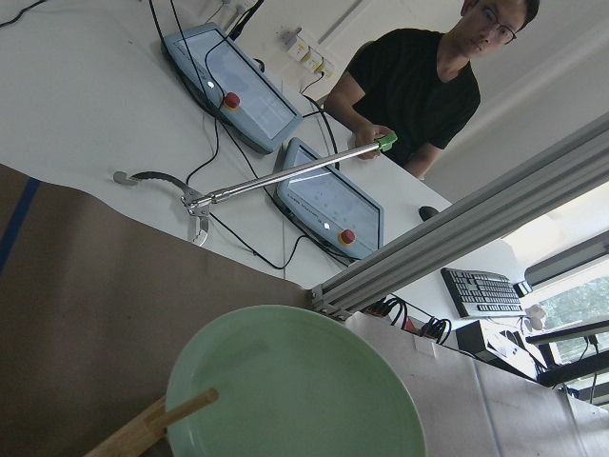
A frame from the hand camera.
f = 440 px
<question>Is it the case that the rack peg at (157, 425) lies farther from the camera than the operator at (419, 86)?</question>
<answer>No.</answer>
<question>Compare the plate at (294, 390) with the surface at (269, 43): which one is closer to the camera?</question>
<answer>plate at (294, 390)</answer>
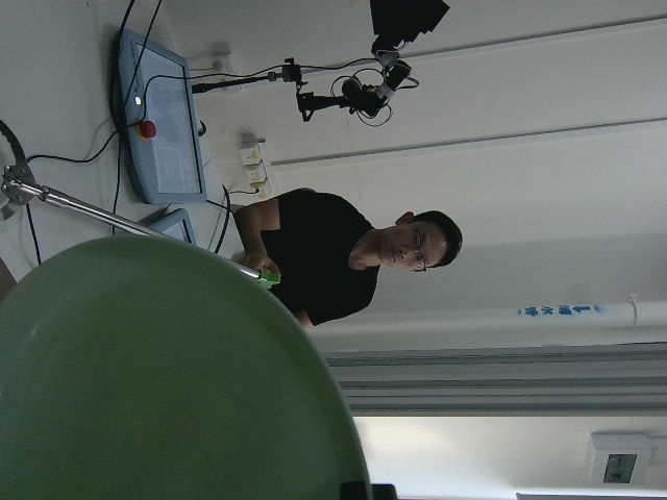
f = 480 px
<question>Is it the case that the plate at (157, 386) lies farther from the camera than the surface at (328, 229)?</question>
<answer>No.</answer>
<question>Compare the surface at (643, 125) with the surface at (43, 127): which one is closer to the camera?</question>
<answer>surface at (43, 127)</answer>
